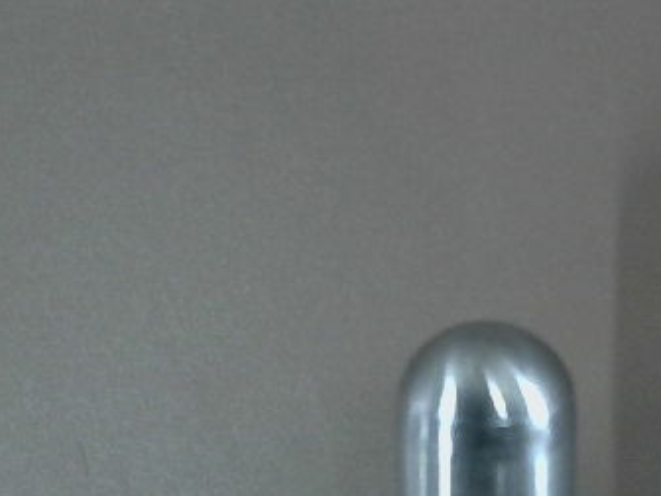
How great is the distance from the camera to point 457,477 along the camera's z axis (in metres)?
0.151

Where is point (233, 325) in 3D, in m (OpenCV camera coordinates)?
(-0.018, 0.015, 0.178)

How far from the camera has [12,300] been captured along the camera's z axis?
0.198 metres

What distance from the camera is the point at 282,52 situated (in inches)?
6.26

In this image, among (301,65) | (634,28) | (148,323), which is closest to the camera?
(634,28)

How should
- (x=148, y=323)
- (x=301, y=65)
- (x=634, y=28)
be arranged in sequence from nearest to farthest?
(x=634, y=28) < (x=301, y=65) < (x=148, y=323)

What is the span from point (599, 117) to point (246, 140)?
62mm

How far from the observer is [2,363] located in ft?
0.669

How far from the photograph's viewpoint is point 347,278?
166mm

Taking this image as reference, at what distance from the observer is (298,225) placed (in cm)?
16.7

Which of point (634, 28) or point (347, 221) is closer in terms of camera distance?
point (634, 28)

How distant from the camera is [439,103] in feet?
0.495

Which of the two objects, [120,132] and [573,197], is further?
[120,132]

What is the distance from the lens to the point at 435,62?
149 mm

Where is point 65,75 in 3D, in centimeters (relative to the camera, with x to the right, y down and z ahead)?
(-4.9, -3.2, 17.7)

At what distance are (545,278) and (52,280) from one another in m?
0.101

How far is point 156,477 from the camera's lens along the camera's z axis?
197mm

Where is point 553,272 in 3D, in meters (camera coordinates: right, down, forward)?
(0.038, 0.004, 0.152)

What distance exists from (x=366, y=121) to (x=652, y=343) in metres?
0.061

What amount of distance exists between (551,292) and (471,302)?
1.4 centimetres

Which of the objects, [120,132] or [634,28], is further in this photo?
[120,132]

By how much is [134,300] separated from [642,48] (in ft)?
0.352

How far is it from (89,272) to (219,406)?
0.037 metres
